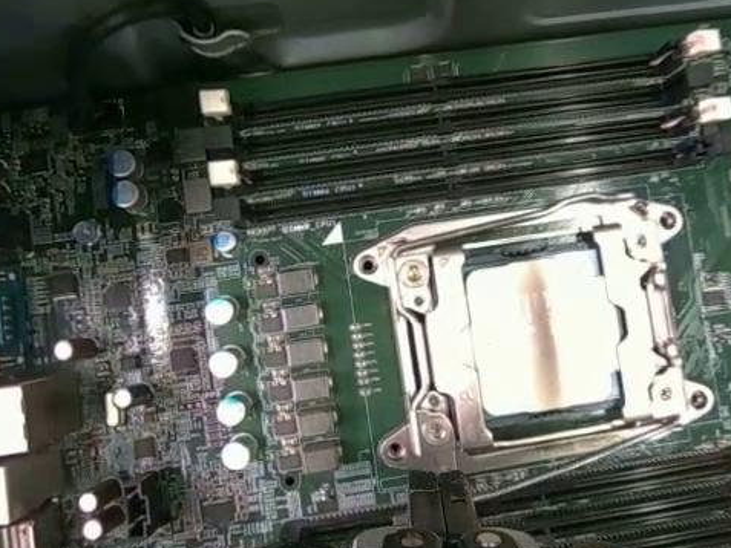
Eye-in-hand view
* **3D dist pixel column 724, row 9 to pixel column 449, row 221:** 0.112 metres
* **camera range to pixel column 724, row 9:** 0.183 metres
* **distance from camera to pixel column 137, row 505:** 0.172 metres
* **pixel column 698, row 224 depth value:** 0.184 metres
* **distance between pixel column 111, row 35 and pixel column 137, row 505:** 0.126 metres
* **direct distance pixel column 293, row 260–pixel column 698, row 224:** 0.127 metres
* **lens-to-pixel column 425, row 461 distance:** 0.180 metres
